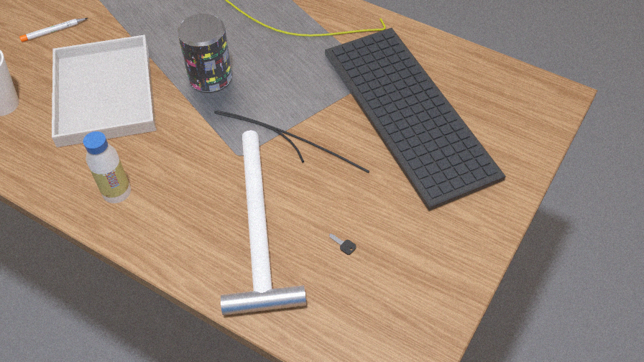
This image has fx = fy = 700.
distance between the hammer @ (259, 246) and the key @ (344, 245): 121 mm.
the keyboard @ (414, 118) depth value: 1103 mm.
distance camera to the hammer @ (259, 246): 960 mm.
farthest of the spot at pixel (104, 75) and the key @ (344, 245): The spot at pixel (104, 75).
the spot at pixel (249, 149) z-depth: 1059 mm.
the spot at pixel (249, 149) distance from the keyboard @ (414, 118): 263 mm.
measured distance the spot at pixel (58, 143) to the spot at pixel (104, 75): 158 mm.
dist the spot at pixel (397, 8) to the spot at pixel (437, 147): 1564 mm.
